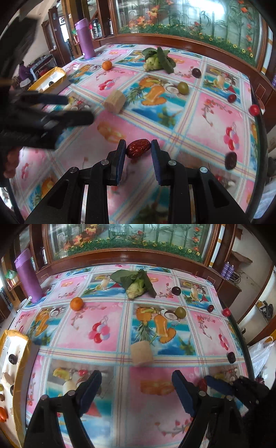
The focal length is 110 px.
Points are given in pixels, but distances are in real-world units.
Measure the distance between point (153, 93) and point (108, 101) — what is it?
9.3cm

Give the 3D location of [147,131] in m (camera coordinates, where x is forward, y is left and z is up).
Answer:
(0.153, -0.015, -0.024)

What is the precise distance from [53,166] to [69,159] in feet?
0.128

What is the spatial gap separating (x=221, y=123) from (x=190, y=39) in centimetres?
101.0

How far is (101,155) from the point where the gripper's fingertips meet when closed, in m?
0.054

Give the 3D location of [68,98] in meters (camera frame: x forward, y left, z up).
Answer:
(0.155, 0.121, 0.028)

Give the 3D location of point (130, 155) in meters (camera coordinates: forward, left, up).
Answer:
(0.114, 0.008, -0.046)

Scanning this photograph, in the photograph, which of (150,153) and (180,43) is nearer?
(150,153)

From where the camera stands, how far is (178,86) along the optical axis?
197 millimetres

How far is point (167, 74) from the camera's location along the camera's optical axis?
0.252 metres

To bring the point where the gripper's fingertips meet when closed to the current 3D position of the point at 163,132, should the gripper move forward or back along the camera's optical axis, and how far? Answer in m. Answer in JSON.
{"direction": "forward", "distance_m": 0.021}

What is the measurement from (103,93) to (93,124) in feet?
0.268

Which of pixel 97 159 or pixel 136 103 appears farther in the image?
pixel 136 103

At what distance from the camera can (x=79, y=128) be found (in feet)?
0.545

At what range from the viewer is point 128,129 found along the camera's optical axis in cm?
15.8

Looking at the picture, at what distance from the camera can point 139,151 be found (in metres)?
0.114

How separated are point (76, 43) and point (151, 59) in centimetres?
206.8

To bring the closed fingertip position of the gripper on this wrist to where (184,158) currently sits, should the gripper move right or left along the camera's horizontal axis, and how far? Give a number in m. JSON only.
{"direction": "right", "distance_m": 0.061}

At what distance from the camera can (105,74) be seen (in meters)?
0.282

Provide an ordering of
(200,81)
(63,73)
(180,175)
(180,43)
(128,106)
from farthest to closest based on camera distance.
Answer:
(180,43) → (63,73) → (200,81) → (128,106) → (180,175)

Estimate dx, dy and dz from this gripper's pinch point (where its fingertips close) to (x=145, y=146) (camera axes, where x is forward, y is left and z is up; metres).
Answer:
(-0.011, -0.009, 0.000)

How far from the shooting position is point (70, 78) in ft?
1.018

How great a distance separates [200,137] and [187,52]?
323 millimetres

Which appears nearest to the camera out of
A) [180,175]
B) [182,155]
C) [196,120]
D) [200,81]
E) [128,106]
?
[180,175]

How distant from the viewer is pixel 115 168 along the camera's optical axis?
0.072 m

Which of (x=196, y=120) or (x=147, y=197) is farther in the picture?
(x=196, y=120)

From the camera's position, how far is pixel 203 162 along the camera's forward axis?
11.1cm
